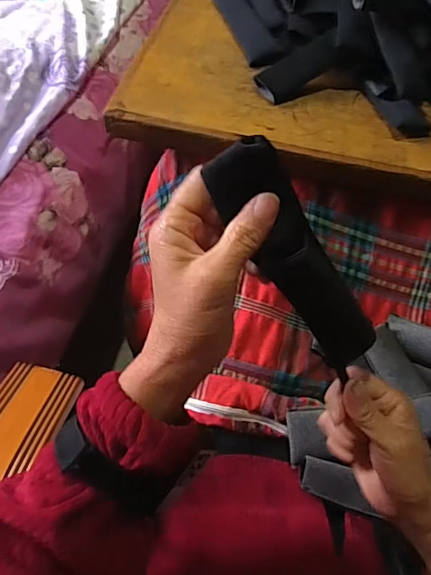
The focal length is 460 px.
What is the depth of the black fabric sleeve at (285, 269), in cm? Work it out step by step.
Endpoints: (221, 153), (347, 381)
Real size: about 16.1 cm
Size in pixels = sqrt((347 - 221)^2 + (381 - 153)^2) = 260 px
Distance = focal length * real size / size in pixels = 460 * 16.1 / 260 = 28.5 cm
